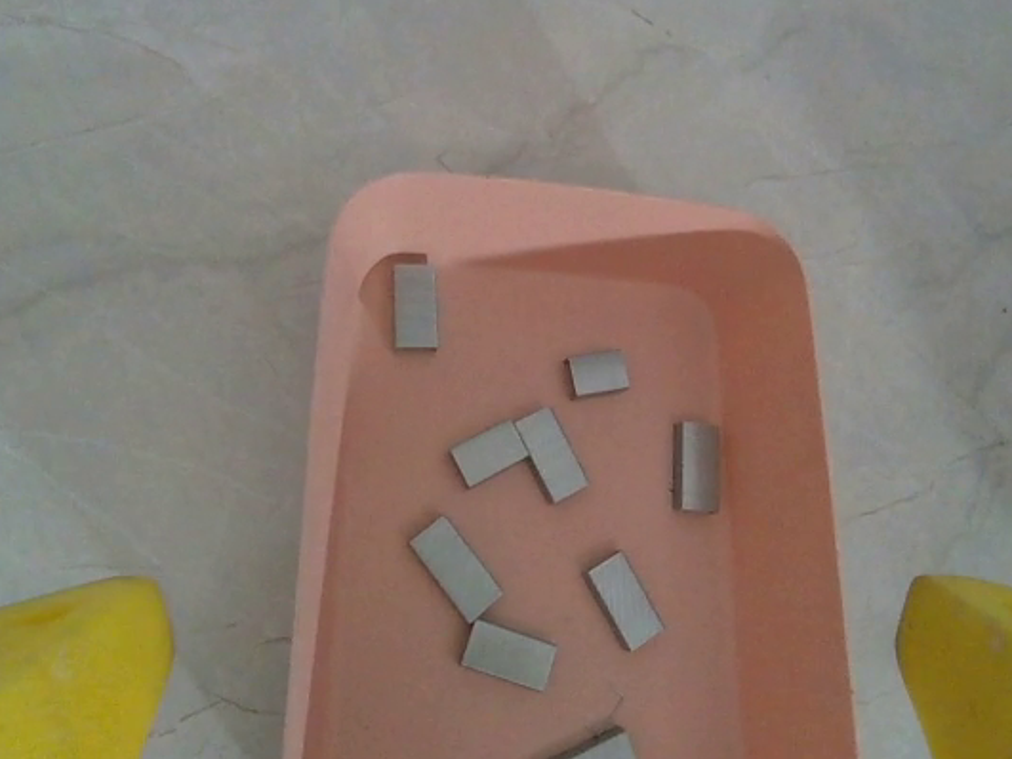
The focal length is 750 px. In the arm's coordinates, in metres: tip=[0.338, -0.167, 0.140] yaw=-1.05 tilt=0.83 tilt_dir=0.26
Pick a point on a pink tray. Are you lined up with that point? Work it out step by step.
Pink tray: pixel (553, 273)
Where the gripper would land if lowered straight down: (414, 606)
Error right in the image: about 0.038 m
Error up in the image: about 0.099 m
Image right, in the arm's axes = (cos(yaw), sin(yaw)) = (cos(-1.05), sin(-1.05)) = (0.498, -0.867)
Image up, in the arm's axes = (-sin(yaw), cos(yaw)) = (0.867, 0.498)
Move = error right * image right + error up * image up = 0.038 * (0.498, -0.867) + 0.099 * (0.867, 0.498) = (0.105, 0.016) m
New position = tip + move = (0.338, -0.167) + (0.105, 0.016) = (0.443, -0.151) m
Length of the move = sqrt(0.105^2 + 0.016^2) = 0.106 m
Lined up (within 0.02 m)? 0.106 >= 0.02, so no
